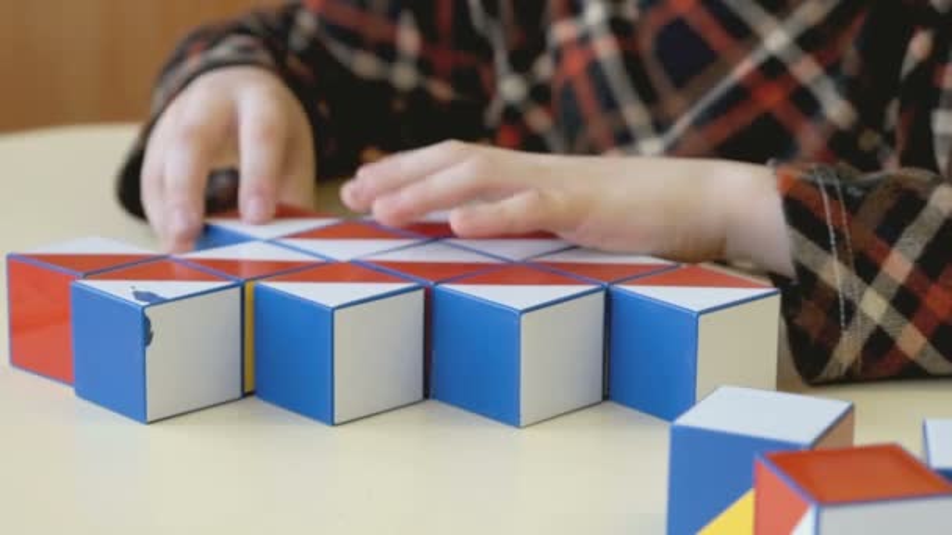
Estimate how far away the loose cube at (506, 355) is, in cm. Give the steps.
Opposite edges: (429, 345), (604, 345)
Real span ≈ 4.7 cm
Apparent span = 604 - 429 = 175 px
Focal length ≈ 2510 px
Depth = focal length × real span / apparent span = 2510 × 4.7 / 175 = 67.4 cm
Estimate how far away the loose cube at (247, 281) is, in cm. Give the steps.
Opposite edges: (318, 259), (242, 392)
Real span ≈ 4.3 cm
Apparent span = √((318 - 242)² + (392 - 259)²) = 153 px
Depth = focal length × real span / apparent span = 2510 × 4.3 / 153 = 70.5 cm
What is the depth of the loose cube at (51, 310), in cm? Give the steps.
Opposite edges: (6, 256), (157, 256)
Real span ≈ 4.2 cm
Apparent span = 157 - 6 = 151 px
Depth = focal length × real span / apparent span = 2510 × 4.2 / 151 = 69.8 cm
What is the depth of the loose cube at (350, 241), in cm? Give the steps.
Opposite edges: (279, 241), (422, 239)
Real span ≈ 4.2 cm
Apparent span = √((422 - 279)² + (241 - 239)²) = 143 px
Depth = focal length × real span / apparent span = 2510 × 4.2 / 143 = 73.7 cm
